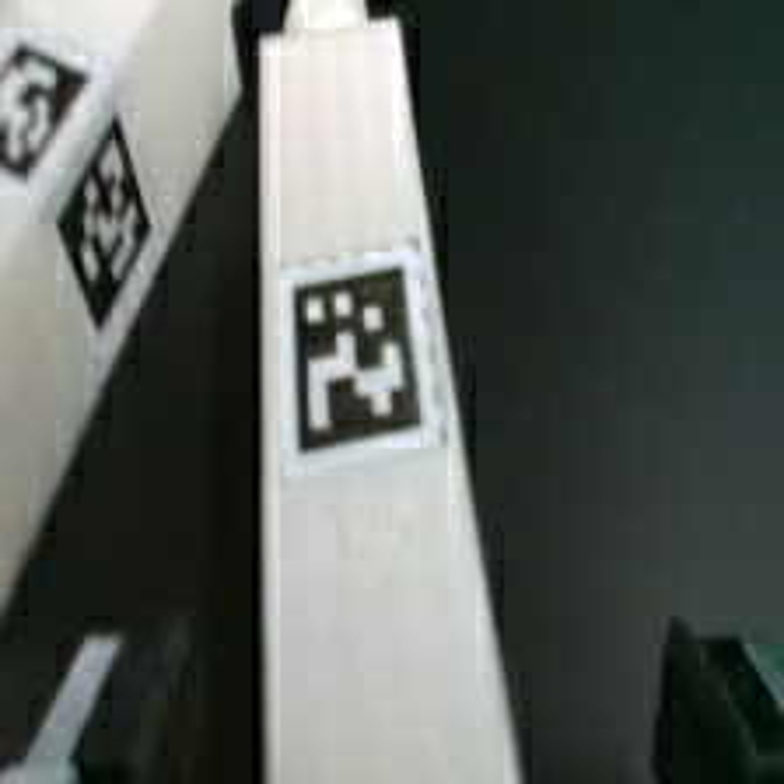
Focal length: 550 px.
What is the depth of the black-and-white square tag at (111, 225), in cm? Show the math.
Actual span: about 1.9 cm
Edges: (66, 201), (144, 242)
Span in the image = sqrt((144 - 66)^2 + (242 - 201)^2) = 88 px
Depth = focal length * actual span / span in the image = 550 * 1.9 / 88 = 11.9 cm
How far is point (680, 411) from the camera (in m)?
0.12
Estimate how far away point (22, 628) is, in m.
0.10
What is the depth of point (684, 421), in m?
0.12
